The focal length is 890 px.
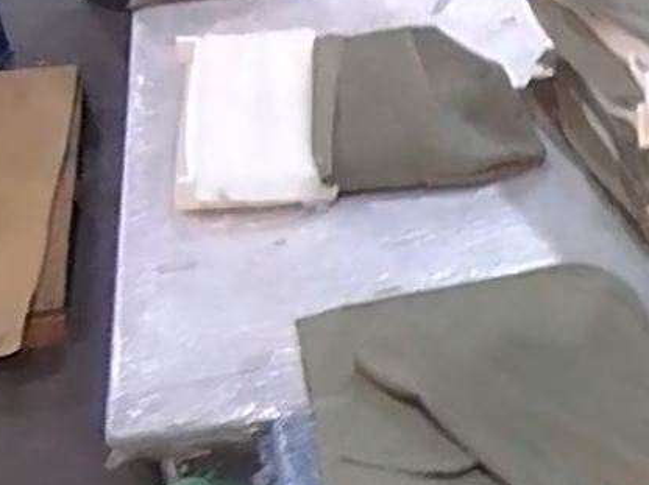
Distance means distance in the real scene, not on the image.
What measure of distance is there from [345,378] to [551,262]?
1.231 ft

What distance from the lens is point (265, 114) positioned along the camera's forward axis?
56.59 inches

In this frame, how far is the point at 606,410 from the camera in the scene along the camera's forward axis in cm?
102.4

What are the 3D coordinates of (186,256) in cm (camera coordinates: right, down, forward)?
(-20.4, 2.1, 134.2)

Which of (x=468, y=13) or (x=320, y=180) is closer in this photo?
(x=320, y=180)

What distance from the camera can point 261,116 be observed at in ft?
4.732

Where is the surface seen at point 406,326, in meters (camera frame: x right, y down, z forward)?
(0.108, 0.109, 1.145)

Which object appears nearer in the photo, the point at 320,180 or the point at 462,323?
the point at 462,323

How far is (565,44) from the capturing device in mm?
1370

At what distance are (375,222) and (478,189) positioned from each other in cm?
17.9

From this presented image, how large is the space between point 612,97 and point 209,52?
2.415 ft

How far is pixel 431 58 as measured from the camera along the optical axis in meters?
1.664

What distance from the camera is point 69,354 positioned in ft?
6.831

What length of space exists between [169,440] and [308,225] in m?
0.412

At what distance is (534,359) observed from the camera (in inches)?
42.94

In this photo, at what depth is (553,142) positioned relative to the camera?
4.902 ft

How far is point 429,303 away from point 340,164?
1.040 feet

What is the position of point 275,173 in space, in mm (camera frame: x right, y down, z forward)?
(-73, -105, 1370)

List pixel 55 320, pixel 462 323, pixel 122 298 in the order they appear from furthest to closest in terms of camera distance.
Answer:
1. pixel 55 320
2. pixel 122 298
3. pixel 462 323

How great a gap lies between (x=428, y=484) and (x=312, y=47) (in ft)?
3.033

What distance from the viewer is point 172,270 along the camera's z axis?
132.2 cm

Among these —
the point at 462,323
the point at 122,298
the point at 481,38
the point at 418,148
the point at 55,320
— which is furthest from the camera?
the point at 55,320
